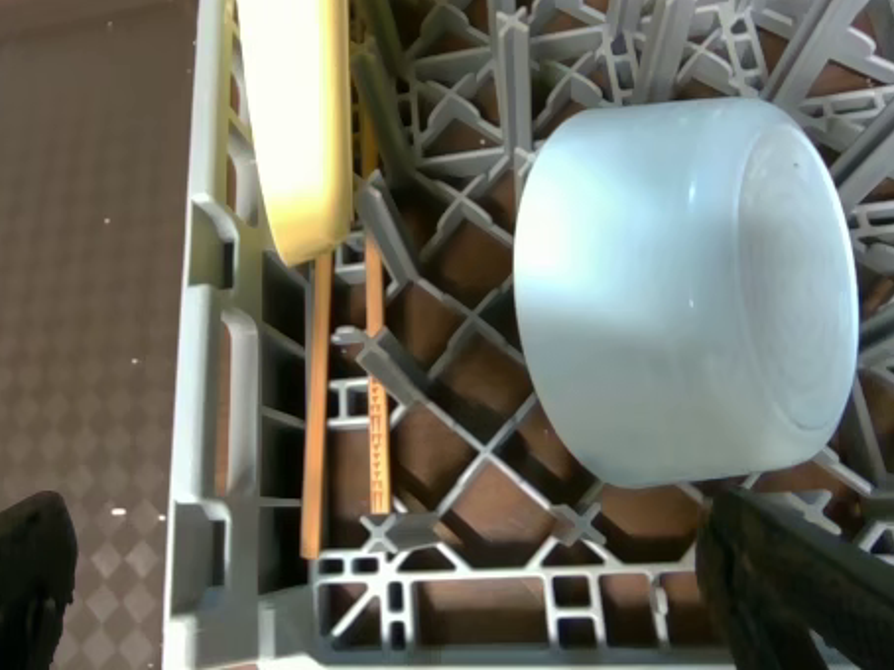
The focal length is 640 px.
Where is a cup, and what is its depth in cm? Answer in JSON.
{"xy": [686, 296], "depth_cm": 14.1}
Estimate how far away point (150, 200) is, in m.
0.336
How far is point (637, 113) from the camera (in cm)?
17.4
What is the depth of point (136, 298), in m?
0.320
